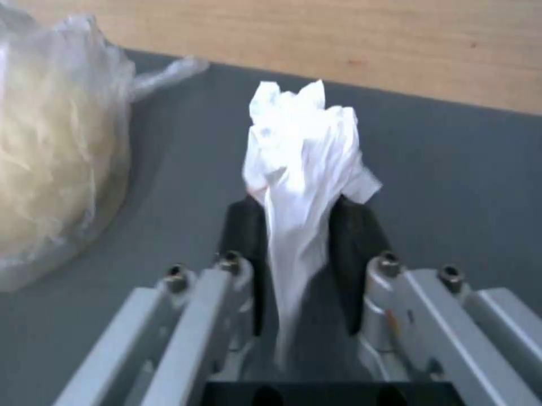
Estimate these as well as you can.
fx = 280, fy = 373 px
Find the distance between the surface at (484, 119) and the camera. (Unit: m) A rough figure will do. 0.15 metres.
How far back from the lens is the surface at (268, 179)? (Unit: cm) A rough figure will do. 11 centimetres.
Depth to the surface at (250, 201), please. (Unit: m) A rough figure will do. 0.11 metres.
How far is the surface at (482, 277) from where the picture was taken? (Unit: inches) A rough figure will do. 4 inches.
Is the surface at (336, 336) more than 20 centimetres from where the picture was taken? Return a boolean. False
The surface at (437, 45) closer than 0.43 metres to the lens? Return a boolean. True
